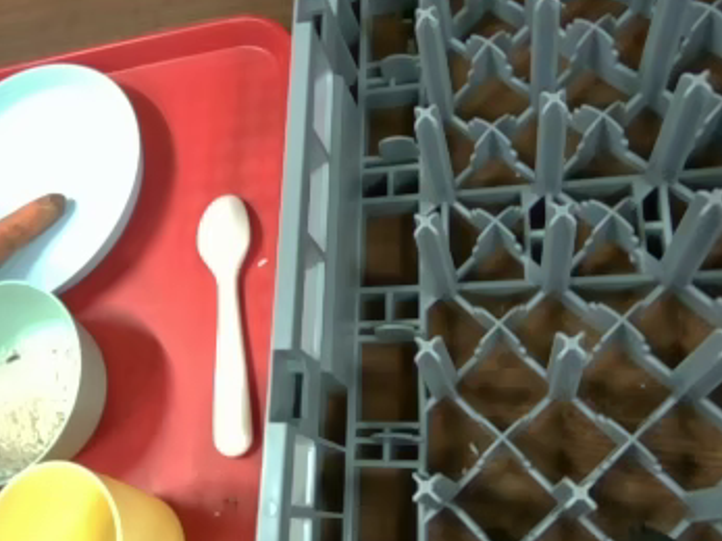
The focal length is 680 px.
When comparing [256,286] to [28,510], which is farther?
[256,286]

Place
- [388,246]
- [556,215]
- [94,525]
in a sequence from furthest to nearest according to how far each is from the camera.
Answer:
[388,246] > [94,525] > [556,215]

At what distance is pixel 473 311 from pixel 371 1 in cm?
20.8

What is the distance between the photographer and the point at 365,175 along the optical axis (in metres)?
0.38

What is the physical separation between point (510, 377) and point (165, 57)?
31.7cm

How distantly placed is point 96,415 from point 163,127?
0.20m

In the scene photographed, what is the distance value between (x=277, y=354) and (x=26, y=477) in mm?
132

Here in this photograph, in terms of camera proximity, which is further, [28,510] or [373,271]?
[373,271]

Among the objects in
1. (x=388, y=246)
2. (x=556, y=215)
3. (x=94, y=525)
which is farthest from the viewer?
(x=388, y=246)

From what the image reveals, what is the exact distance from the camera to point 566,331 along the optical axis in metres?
0.34

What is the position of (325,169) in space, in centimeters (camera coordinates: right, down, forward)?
(-1.8, -4.8, 32.8)

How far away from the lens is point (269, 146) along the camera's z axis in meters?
0.42

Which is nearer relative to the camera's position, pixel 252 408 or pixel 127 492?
pixel 127 492

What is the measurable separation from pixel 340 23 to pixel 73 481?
0.27 meters

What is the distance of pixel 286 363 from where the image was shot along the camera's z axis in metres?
0.27

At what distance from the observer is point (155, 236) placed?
0.42 metres

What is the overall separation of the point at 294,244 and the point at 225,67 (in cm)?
22.0

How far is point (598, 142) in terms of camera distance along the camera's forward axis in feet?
1.17

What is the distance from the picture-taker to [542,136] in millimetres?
316

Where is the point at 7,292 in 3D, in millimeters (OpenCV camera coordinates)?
(-207, 12, 374)

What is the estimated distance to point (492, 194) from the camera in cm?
36.2

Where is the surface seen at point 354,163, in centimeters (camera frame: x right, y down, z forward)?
(-0.4, -5.8, 37.5)

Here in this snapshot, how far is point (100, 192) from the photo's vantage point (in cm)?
43.0
